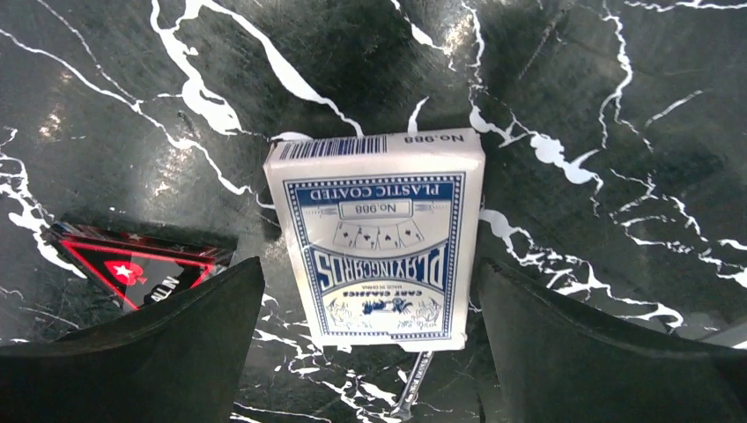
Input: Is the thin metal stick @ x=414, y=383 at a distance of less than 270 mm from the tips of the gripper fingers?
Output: yep
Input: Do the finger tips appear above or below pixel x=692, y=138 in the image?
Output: below
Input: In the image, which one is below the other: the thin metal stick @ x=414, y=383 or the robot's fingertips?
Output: the thin metal stick @ x=414, y=383
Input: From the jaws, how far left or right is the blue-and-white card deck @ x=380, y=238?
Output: right: 4 mm
